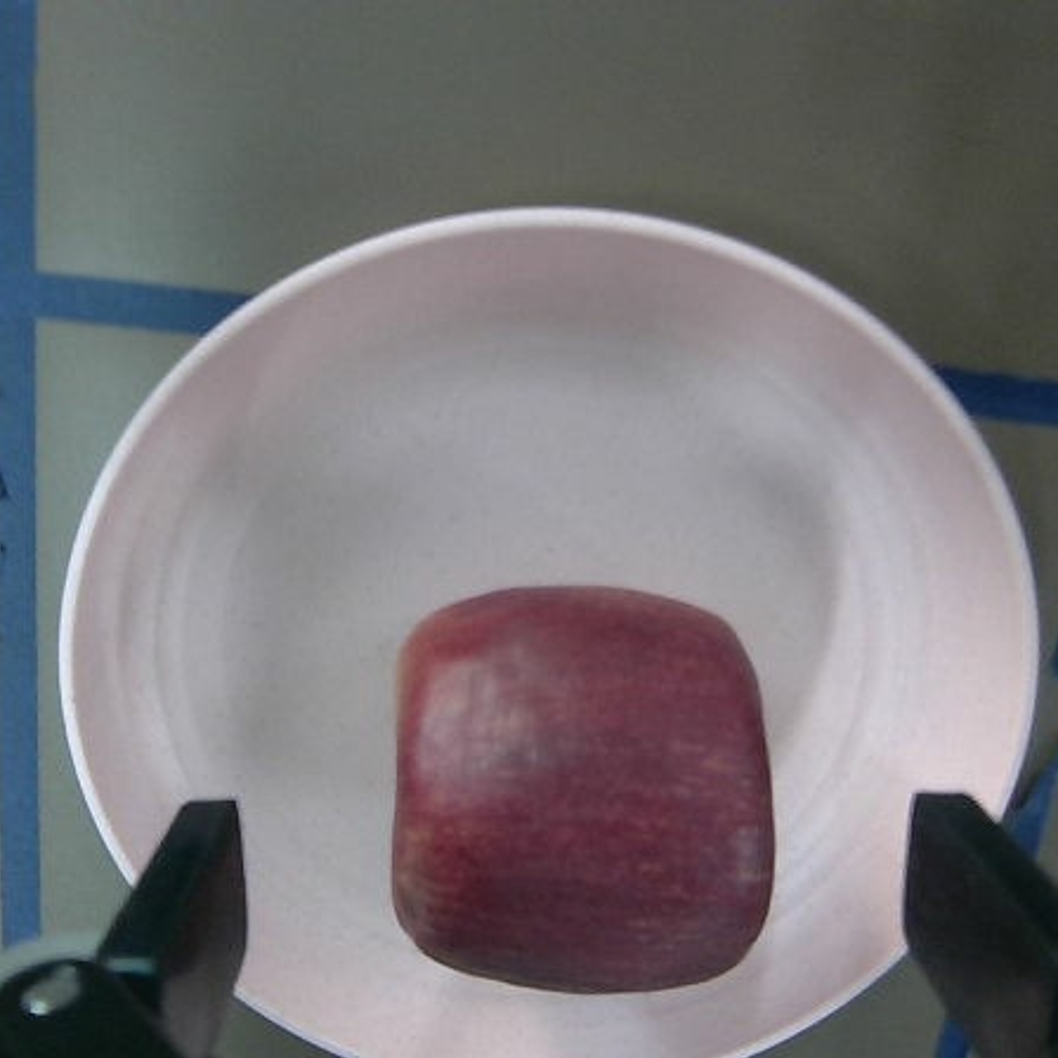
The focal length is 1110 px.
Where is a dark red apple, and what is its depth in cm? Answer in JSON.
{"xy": [584, 848], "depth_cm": 17.4}
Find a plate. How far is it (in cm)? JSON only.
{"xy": [480, 402], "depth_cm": 22.5}
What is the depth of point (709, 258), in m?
0.199
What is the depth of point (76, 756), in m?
0.228
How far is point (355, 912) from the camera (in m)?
0.259
